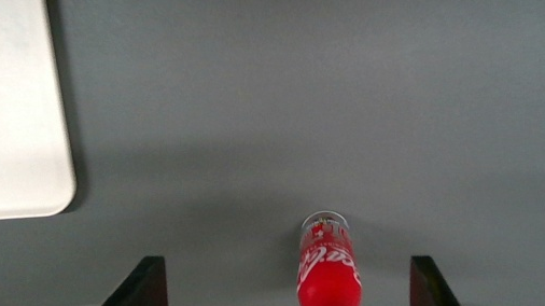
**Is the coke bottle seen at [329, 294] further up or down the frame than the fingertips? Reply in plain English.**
The coke bottle seen at [329, 294] is further down in the frame.

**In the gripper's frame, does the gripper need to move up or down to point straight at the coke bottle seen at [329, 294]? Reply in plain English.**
In the gripper's own frame, the vertical direction toward the coke bottle seen at [329, 294] is down.

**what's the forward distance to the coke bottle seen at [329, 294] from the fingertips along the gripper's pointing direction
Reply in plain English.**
The gripper's remaining advance to be level with the coke bottle seen at [329, 294] is 13.4 cm.

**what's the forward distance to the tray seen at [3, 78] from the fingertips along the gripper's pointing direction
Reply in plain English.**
The gripper's remaining advance to be level with the tray seen at [3, 78] is 26.4 cm.

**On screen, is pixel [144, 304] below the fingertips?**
Yep.

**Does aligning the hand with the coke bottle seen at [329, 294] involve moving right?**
yep

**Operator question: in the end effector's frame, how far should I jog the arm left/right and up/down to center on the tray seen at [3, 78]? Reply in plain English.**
To line the gripper up with the tray seen at [3, 78] in its own frame, it should move 29.8 cm to the left and 6.3 cm up.

